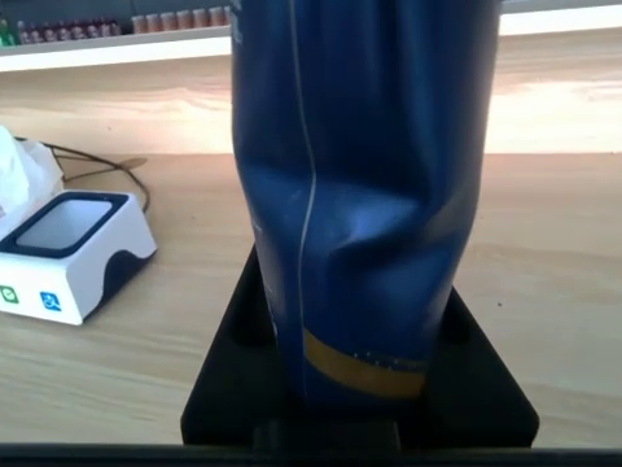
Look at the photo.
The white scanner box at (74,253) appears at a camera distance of 32cm.
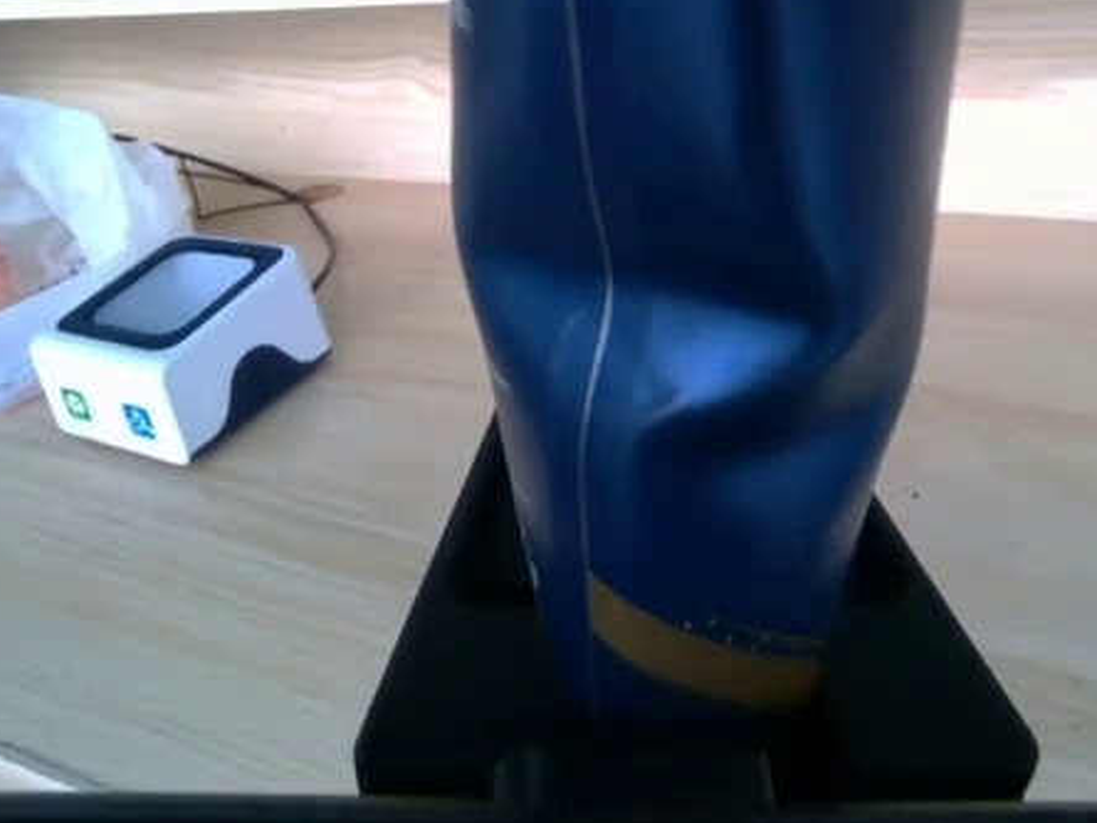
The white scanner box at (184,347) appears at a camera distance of 36cm.
